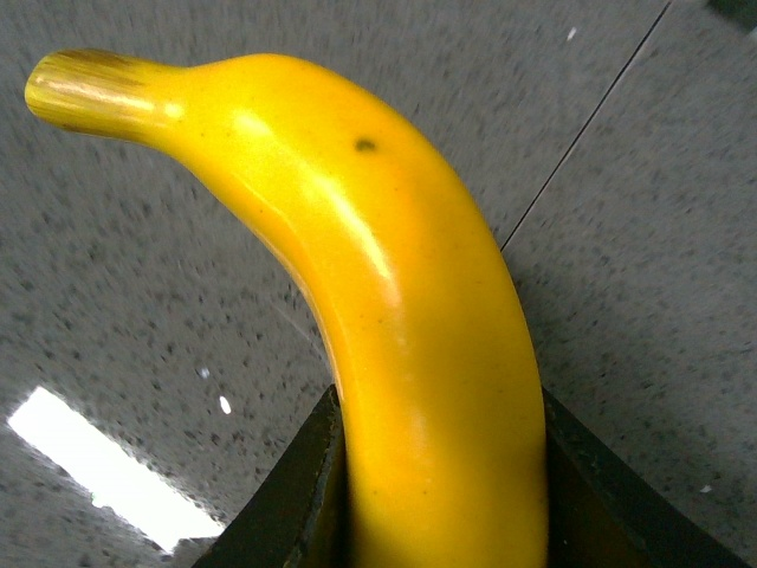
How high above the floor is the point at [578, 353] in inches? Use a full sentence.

Relative to the floor, the height of the point at [578, 353] is 0.0 inches.

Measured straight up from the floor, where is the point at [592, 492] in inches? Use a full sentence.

Relative to the floor, the height of the point at [592, 492] is 3.1 inches.

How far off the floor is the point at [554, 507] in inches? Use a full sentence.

Relative to the floor, the height of the point at [554, 507] is 2.6 inches.

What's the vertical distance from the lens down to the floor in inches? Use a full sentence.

The camera is 5.9 inches above the floor.

